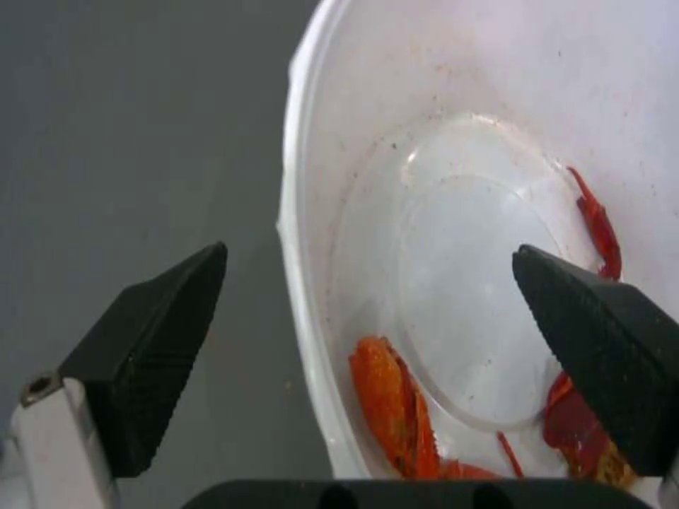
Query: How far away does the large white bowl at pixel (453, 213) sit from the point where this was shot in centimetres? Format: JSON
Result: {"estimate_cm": 20.5}
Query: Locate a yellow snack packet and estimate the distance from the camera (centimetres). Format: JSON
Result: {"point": null, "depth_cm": null}
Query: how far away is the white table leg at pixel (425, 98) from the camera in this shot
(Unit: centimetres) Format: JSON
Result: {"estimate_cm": null}
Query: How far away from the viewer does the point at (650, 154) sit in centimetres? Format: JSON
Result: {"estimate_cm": 17.9}
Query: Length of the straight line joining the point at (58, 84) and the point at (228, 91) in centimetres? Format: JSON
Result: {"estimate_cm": 9.3}
